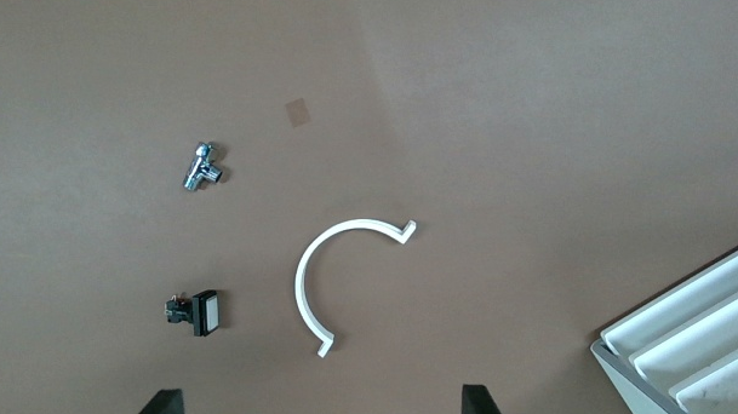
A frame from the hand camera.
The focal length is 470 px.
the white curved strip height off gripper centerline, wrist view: 2.3 cm up.
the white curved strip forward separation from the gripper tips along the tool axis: 40.3 cm.
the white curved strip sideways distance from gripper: 2.0 cm right.
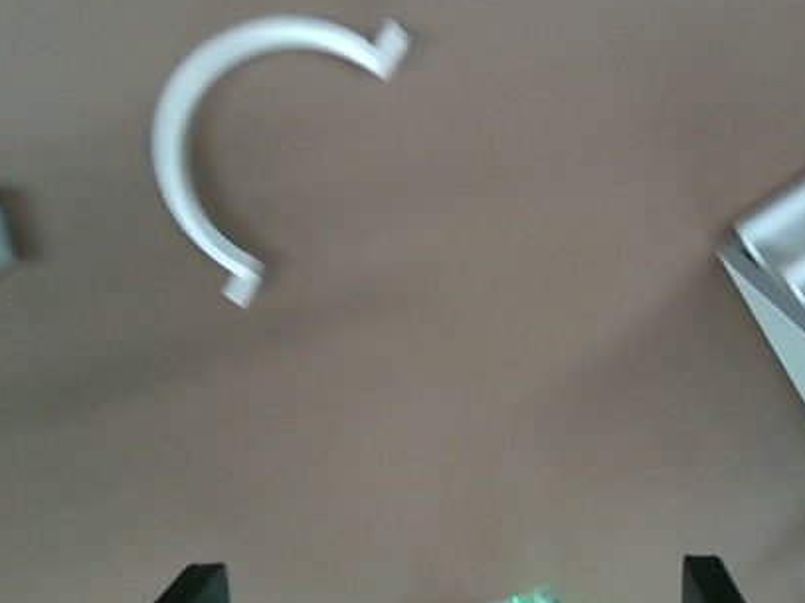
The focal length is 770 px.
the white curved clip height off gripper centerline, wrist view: 18.1 cm up.
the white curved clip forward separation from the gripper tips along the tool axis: 29.0 cm.
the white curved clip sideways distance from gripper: 12.1 cm left.
